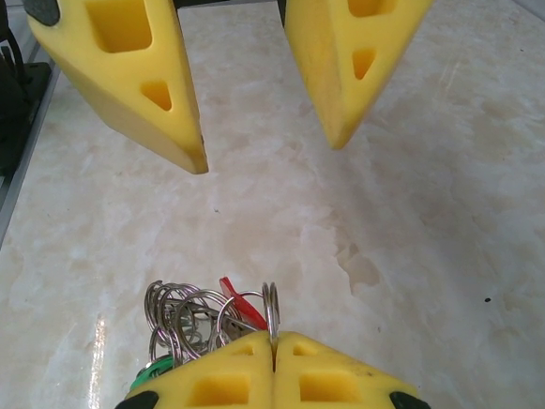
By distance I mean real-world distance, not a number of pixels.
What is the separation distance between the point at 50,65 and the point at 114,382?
43.4 centimetres

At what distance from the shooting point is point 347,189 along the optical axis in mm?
336

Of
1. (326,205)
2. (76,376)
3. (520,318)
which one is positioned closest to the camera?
(76,376)

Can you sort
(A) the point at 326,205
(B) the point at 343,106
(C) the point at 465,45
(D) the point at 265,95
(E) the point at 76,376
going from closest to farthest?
(B) the point at 343,106, (E) the point at 76,376, (A) the point at 326,205, (D) the point at 265,95, (C) the point at 465,45

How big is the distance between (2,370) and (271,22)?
1.756 feet

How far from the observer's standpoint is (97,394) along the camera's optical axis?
0.223m

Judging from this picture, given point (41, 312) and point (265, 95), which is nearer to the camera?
point (41, 312)

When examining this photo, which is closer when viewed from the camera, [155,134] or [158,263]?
[155,134]

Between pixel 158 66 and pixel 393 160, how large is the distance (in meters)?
0.322

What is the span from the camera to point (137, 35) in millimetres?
77

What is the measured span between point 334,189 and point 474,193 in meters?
0.127

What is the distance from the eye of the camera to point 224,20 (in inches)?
22.42

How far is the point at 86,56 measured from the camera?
0.070 m

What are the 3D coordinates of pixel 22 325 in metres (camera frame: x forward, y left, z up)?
(0.252, 0.173, -0.084)

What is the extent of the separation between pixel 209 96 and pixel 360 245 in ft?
0.839

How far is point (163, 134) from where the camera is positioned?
0.074 meters

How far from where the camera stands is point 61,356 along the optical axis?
0.238 meters

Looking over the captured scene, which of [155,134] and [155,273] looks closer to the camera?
[155,134]

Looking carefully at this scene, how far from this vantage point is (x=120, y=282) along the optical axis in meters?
0.274

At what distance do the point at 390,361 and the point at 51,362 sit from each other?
0.725 feet

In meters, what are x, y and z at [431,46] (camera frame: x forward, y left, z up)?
(0.514, -0.222, 0.220)

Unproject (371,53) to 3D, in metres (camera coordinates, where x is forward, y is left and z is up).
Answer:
(0.076, -0.020, 0.031)

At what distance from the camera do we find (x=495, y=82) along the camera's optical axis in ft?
1.489
